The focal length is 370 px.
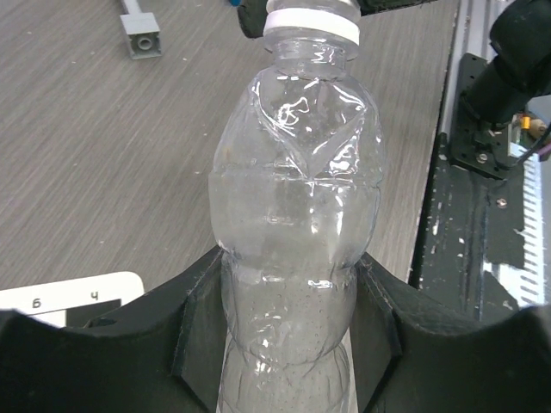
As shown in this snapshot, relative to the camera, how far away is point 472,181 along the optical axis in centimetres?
39.8

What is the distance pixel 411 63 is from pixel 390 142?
14.8 cm

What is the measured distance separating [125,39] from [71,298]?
281mm

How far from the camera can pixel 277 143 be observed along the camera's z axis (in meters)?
0.101

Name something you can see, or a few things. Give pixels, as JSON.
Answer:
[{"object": "clear crinkled bottle", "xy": [294, 197]}]

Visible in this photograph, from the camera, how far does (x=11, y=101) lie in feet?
1.134

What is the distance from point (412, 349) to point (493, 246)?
1.177 feet

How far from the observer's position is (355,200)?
10.3 cm

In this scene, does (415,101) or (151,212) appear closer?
(151,212)

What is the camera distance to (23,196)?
306 mm

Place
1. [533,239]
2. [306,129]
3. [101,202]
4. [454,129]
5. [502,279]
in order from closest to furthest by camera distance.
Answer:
[306,129] → [101,202] → [502,279] → [533,239] → [454,129]

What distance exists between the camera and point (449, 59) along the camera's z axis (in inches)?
19.91

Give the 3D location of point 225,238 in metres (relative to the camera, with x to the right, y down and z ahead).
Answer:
(-0.014, 0.009, 0.106)

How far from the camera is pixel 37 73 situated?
0.365 m

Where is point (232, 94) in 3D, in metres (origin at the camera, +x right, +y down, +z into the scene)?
(-0.046, -0.119, 0.397)

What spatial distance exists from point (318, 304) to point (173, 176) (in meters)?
0.261

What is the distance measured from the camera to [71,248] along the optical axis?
0.961 ft

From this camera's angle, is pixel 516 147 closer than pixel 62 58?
No
